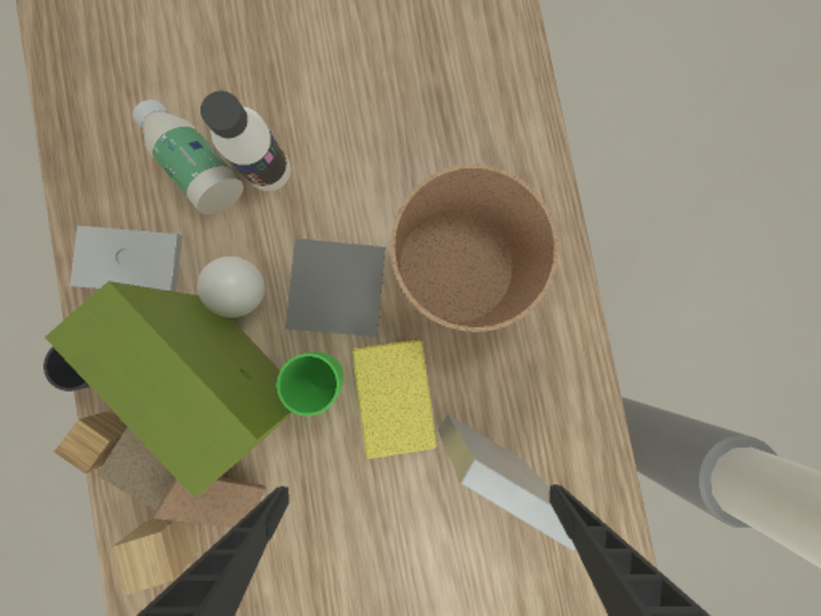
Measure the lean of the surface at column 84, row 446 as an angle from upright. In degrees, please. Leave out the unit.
90
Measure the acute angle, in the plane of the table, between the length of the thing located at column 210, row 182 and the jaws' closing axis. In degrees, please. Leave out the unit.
50
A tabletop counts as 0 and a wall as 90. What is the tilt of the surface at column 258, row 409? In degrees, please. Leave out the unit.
90
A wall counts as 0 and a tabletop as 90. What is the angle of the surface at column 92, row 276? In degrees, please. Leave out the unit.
90
